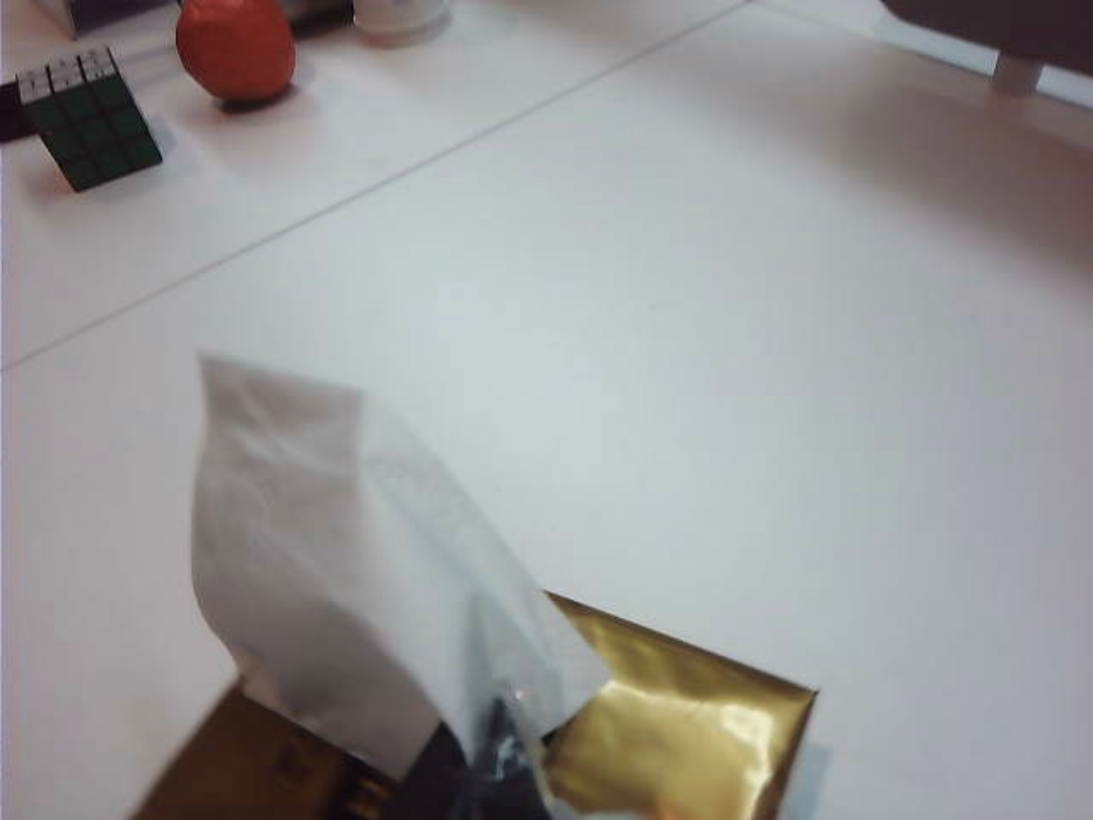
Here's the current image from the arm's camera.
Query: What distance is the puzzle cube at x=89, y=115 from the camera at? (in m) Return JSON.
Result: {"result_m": 0.468}
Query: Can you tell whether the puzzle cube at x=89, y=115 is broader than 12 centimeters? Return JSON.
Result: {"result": false}
